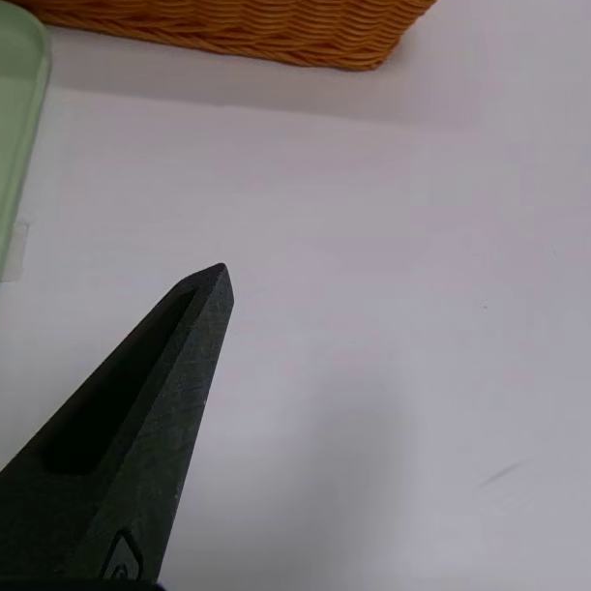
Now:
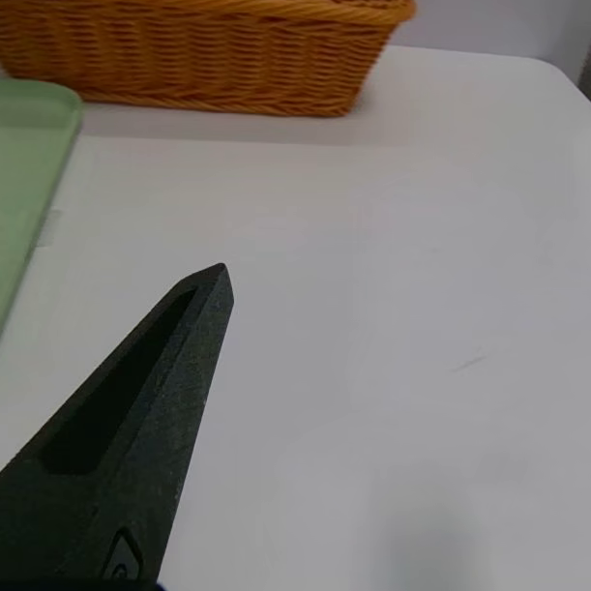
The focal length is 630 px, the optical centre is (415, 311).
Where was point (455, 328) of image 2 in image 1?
[484, 417]
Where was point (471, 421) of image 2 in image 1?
[492, 551]
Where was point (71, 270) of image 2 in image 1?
[49, 317]
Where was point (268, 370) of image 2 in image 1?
[278, 478]
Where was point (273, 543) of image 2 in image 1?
out of view
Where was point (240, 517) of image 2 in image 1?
out of view
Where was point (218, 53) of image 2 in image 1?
out of view
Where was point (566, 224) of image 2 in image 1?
out of view
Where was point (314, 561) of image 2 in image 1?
out of view
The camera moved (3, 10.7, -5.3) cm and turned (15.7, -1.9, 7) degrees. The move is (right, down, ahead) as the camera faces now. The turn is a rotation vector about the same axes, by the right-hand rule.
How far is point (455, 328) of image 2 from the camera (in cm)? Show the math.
Same point in image 1: (484, 417)
Lens distortion: small
Corrected for the turn = (484, 417) rotated by (-15.7, 1.9, -7) degrees = (537, 597)
Parallax in y = 597 - 328 = 269 px
Pixels from centre = 597 - 311 = 286 px
Depth = (focal length · move down - pixels from centre · move ahead) / parallax = (630 · 10.7 - 286 · (-5.3)) / 269 = (6741 - (-1515.8)) / 269 = 8256.8 / 269 = 30.7 cm
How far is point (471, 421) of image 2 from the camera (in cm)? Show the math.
Same point in image 1: (492, 551)
Lens distortion: small
Corrected for the turn = (492, 551) rotated by (-15.7, 1.9, -7) degrees = (573, 764)
Parallax in y = 764 - 421 = 343 px
Pixels from centre = 764 - 311 = 453 px
Depth = (focal length · move down - pixels from centre · move ahead) / parallax = (630 · 10.7 - 453 · (-5.3)) / 343 = (6741 - (-2400.9)) / 343 = 9141.9 / 343 = 26.7 cm
